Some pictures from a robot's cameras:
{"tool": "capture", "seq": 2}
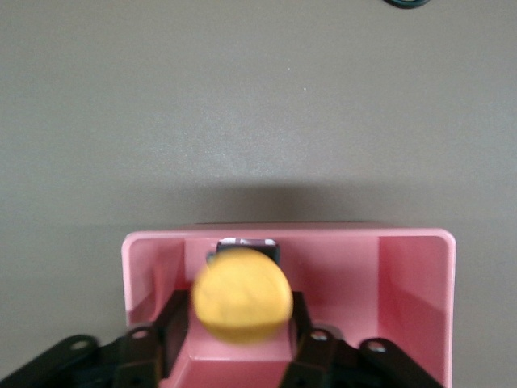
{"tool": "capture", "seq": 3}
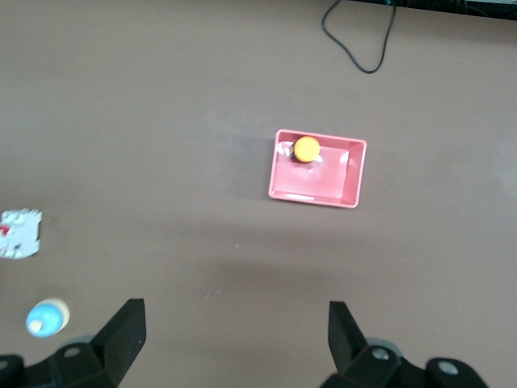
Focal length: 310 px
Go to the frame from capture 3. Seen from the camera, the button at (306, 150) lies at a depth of 49.0 cm.
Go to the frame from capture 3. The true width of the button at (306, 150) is 4.0 cm.
